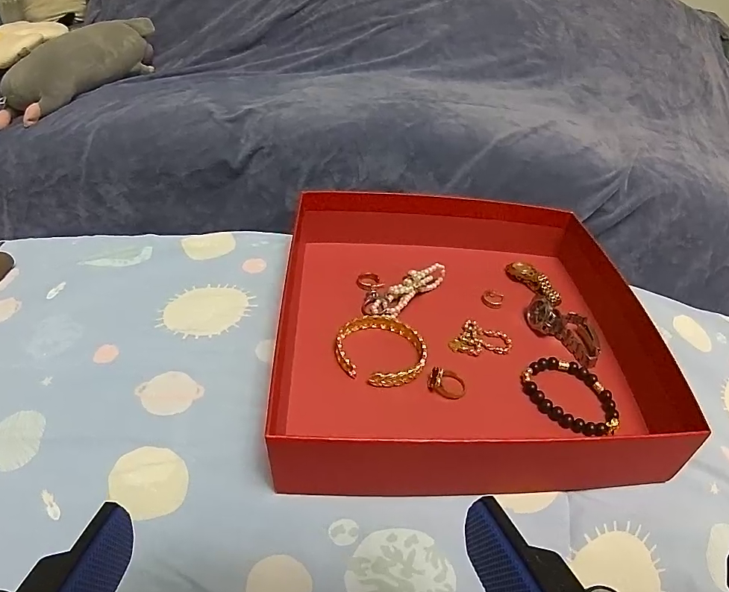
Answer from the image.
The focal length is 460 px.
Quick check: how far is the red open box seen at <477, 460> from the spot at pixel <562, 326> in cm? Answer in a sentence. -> It comes to 16.5 centimetres.
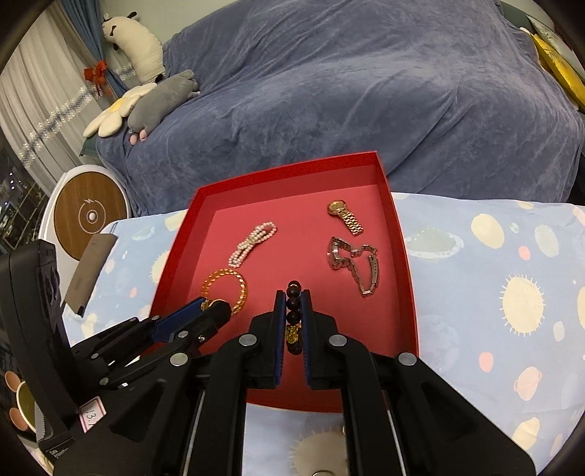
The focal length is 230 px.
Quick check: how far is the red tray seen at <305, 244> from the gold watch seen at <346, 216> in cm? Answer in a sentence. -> It comes to 5.3 centimetres.
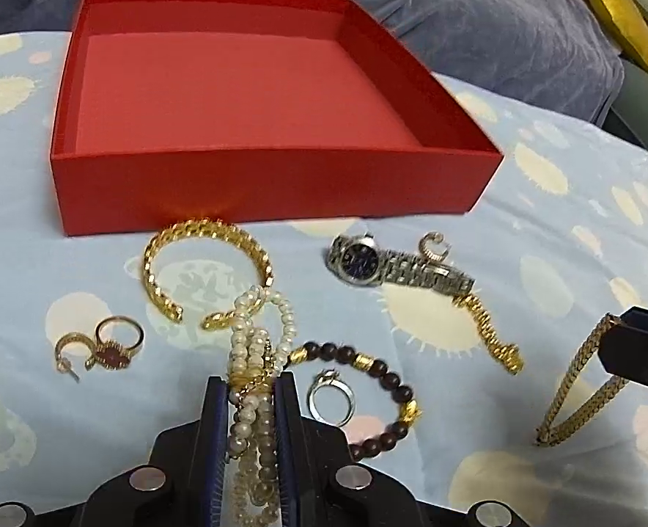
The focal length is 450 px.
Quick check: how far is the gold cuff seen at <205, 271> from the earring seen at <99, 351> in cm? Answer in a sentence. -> It comes to 6.2 centimetres.
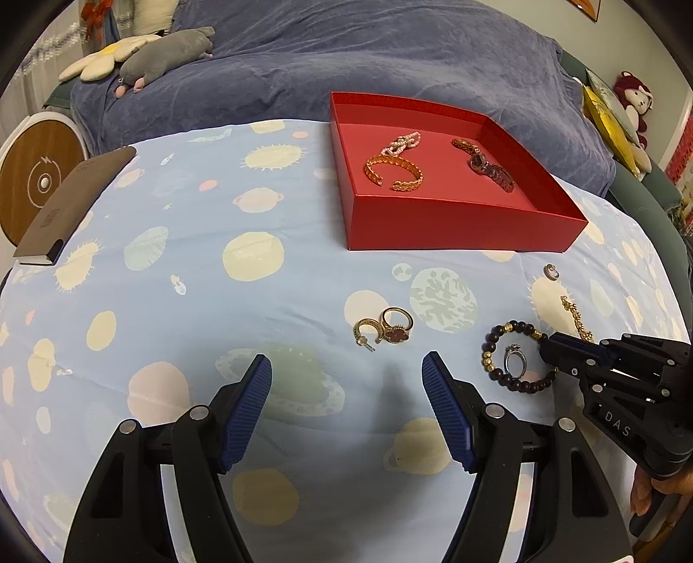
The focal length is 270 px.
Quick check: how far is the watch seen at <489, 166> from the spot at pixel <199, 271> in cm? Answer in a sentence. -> It comes to 33.2 centimetres.
